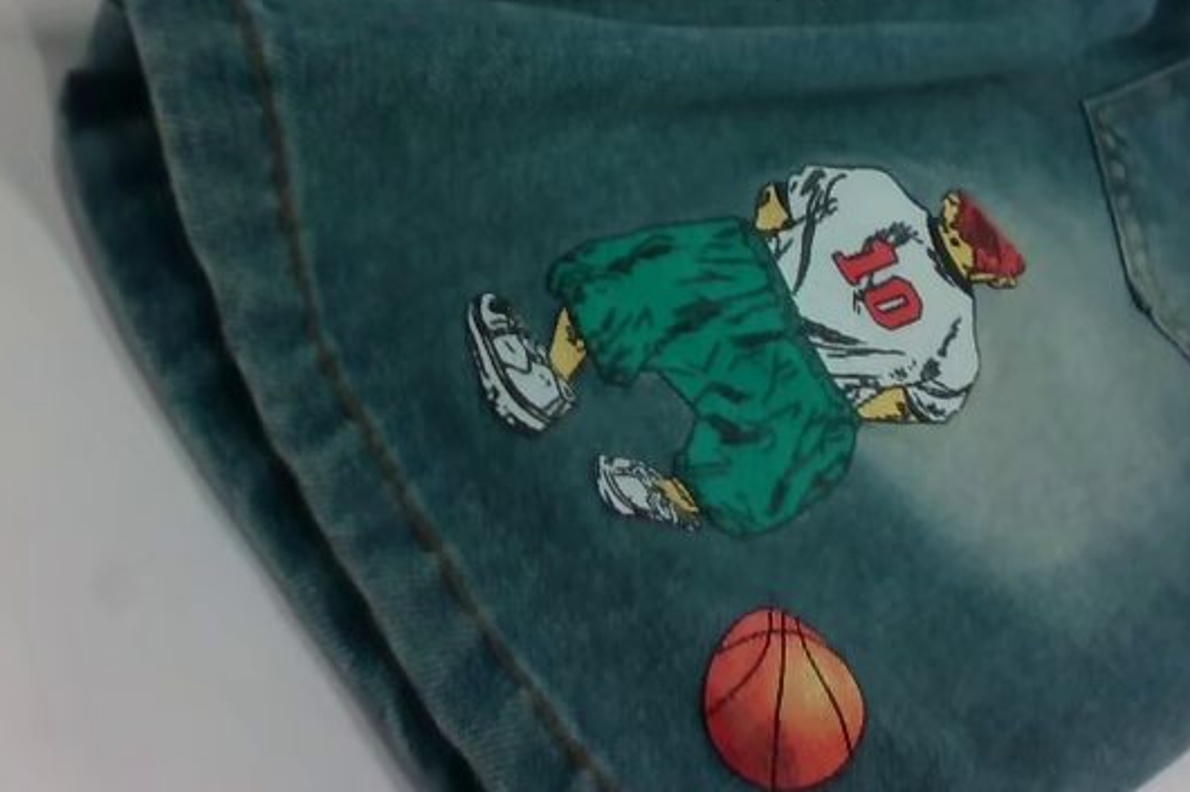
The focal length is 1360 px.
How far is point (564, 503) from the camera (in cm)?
21.0
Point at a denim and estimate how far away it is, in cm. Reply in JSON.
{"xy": [456, 19], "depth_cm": 21.5}
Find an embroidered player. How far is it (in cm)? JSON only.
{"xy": [807, 321], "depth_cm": 26.5}
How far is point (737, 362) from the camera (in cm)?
24.8
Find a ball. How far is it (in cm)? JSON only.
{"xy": [782, 698], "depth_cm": 21.6}
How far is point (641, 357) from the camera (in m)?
0.234
